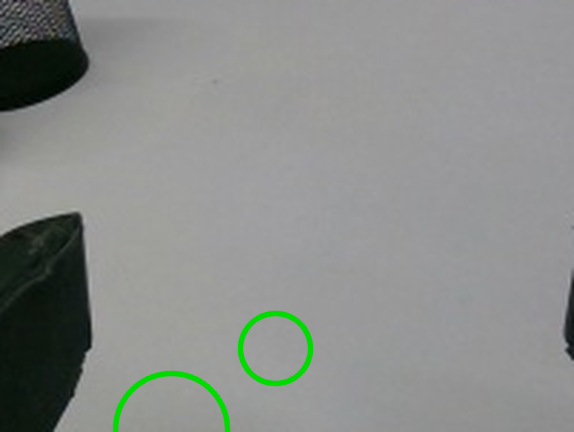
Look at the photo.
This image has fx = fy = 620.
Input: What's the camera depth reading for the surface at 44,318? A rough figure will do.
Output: Its depth is about 8 cm.
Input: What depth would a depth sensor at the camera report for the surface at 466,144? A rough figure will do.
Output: That's 28 cm.
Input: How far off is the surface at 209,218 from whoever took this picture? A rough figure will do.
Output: Roughly 26 cm from the viewpoint.
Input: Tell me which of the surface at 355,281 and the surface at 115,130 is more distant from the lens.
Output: The surface at 115,130 is the farther one.
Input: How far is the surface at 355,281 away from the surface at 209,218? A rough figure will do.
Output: My estimate is 7 cm.
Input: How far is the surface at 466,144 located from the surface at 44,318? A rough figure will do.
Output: My estimate is 23 cm.
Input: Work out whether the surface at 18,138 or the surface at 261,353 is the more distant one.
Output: The surface at 18,138 lies farther out.
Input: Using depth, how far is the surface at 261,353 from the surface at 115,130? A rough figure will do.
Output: Looks like 17 cm.
